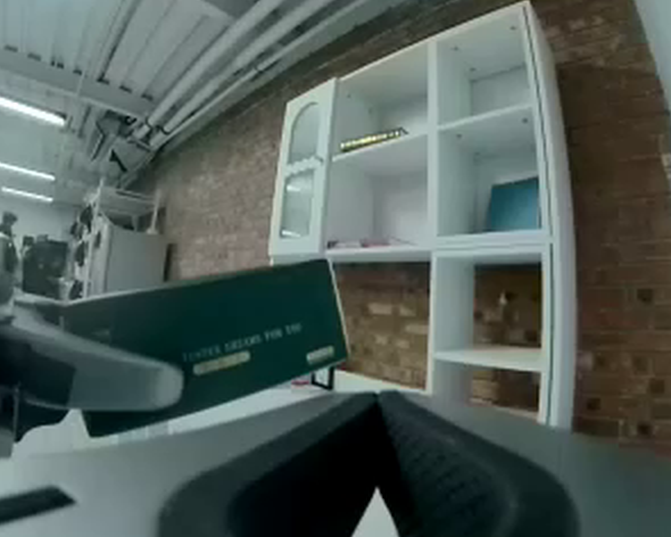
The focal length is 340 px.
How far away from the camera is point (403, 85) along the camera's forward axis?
110.3 centimetres

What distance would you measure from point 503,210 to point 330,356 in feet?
2.720

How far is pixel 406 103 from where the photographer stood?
47.47 inches

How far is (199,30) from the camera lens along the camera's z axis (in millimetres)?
2121

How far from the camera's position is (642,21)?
63.8cm

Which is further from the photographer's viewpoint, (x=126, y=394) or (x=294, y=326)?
(x=294, y=326)

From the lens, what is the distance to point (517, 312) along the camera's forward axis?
93.8 cm

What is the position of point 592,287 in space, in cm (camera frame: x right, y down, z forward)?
(69.0, 7.0, 78.9)

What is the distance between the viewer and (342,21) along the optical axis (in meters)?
1.596

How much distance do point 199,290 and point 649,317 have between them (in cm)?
100.5

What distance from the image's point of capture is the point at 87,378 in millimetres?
148

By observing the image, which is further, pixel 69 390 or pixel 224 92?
pixel 224 92

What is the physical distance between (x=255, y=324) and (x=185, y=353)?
43 millimetres

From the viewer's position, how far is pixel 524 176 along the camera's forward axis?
2.858 ft

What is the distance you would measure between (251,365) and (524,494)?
0.171 m

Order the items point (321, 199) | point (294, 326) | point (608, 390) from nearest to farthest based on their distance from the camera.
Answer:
point (294, 326) → point (608, 390) → point (321, 199)

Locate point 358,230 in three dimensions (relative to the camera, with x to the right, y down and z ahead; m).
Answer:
(0.081, -0.134, 1.227)

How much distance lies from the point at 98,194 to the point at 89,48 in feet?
4.558

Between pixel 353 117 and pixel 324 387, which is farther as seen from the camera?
pixel 324 387

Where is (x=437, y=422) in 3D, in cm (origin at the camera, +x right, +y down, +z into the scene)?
(2.7, 4.3, 8.9)

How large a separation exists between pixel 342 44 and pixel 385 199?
1.066m

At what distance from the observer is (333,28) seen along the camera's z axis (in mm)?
1656

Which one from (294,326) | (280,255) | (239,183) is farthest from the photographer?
(239,183)
